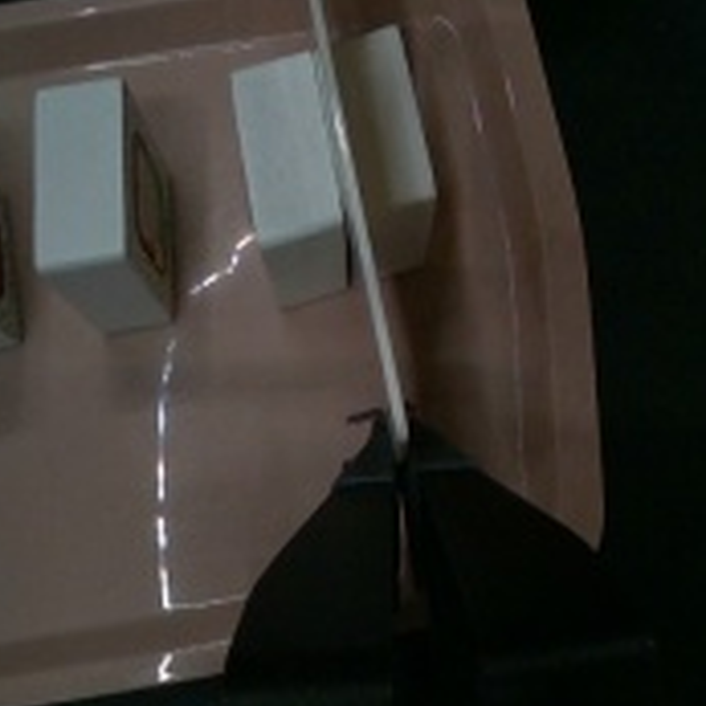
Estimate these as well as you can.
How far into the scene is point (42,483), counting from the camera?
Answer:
That's 0.163 metres.
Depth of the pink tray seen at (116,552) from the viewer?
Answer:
Roughly 0.160 metres from the viewpoint.
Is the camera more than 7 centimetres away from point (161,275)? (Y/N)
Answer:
Y
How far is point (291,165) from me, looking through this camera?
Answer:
Point (291,165) sits about 0.138 metres away.
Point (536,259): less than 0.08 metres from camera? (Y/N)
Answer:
N
